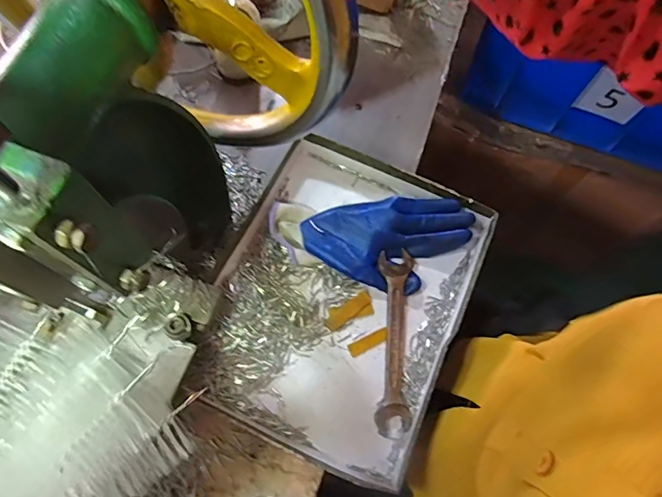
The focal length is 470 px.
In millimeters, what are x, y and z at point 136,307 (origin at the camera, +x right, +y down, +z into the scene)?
(-170, 52, 409)

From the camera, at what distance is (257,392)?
0.45 meters

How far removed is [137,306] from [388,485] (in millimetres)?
272

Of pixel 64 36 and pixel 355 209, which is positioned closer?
pixel 64 36

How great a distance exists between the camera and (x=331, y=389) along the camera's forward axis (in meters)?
0.45

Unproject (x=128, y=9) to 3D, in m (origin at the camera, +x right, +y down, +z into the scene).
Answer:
(-0.124, -0.146, 0.286)

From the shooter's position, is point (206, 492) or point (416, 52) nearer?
point (206, 492)

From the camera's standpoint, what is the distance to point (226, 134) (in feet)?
1.41

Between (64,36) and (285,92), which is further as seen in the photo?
(285,92)

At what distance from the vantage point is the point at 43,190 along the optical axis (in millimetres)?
210

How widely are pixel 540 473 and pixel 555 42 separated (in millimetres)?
231

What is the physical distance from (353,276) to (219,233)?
0.16 metres

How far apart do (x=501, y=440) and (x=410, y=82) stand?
421mm

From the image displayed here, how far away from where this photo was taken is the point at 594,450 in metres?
0.23

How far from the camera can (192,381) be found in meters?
0.44

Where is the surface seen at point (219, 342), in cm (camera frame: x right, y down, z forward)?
(-10.8, 9.1, 45.4)

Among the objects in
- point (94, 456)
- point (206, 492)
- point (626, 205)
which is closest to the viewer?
point (94, 456)

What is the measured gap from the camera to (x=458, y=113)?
89.0 cm

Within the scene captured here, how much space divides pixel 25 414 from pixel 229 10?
1.005 ft

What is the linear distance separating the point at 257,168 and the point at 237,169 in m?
0.02

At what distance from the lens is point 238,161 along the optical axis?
0.54 m

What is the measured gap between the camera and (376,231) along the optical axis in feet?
1.60

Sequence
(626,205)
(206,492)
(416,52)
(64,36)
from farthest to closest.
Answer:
1. (626,205)
2. (416,52)
3. (206,492)
4. (64,36)
